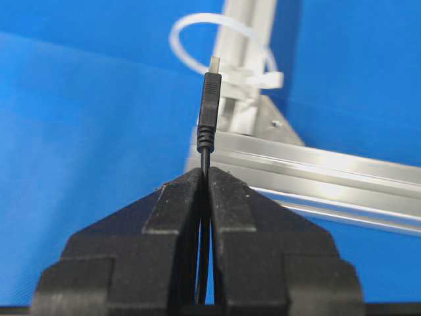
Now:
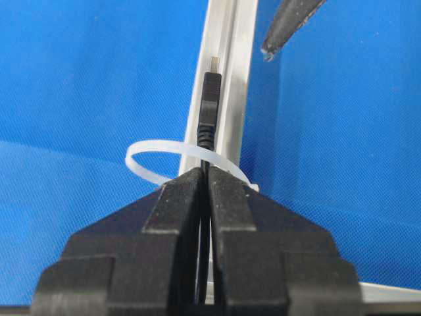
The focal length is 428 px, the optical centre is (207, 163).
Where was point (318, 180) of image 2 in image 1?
[331, 89]
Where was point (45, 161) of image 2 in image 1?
[93, 64]
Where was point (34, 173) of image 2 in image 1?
[83, 73]
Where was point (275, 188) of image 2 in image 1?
[294, 93]
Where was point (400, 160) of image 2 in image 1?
[406, 76]
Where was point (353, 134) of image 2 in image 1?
[364, 52]
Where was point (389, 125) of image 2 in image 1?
[397, 46]
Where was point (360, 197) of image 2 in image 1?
[369, 103]
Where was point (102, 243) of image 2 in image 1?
on the gripper
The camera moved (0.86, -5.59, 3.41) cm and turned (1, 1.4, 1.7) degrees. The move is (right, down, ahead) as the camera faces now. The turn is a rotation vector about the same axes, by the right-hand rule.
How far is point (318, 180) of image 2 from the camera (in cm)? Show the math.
Same point in image 1: (331, 89)
Lens distortion: small
With the camera's turn undone = (331, 89) rotated by (-1, -1.4, -1.7) degrees = (317, 94)
Disparity in y = 94 - 180 = -86 px
Pixels from centre = 94 - 163 = -69 px
Depth = (focal length * move down - pixels from centre * move ahead) / disparity = (428 * (-5.59) - (-69) * 3.41) / (-86) = (-2392.52 - (-235.29)) / (-86) = -2157.23 / (-86) = 25.1 cm
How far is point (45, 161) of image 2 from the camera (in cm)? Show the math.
Same point in image 1: (93, 64)
Lens distortion: small
With the camera's turn undone = (93, 64) rotated by (-1, -1.4, -1.7) degrees = (79, 75)
Disparity in y = 75 - 161 = -86 px
Pixels from centre = 75 - 163 = -88 px
Depth = (focal length * move down - pixels from centre * move ahead) / disparity = (428 * (-5.59) - (-88) * 3.41) / (-86) = (-2392.52 - (-300.08)) / (-86) = -2092.44 / (-86) = 24.3 cm
